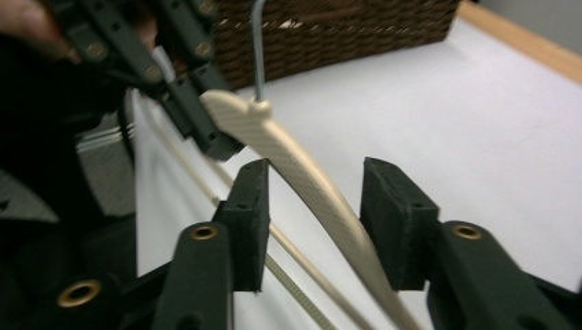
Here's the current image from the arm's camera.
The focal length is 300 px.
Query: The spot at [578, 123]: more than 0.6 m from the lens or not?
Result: No
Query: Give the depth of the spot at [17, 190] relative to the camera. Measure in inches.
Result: Approximately 48.4 in.
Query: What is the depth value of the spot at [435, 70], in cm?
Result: Estimated at 38.0 cm.
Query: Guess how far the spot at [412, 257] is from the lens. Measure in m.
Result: Around 0.073 m.
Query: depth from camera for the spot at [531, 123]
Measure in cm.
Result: Somewhere near 30.9 cm.
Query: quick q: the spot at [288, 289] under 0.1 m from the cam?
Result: No
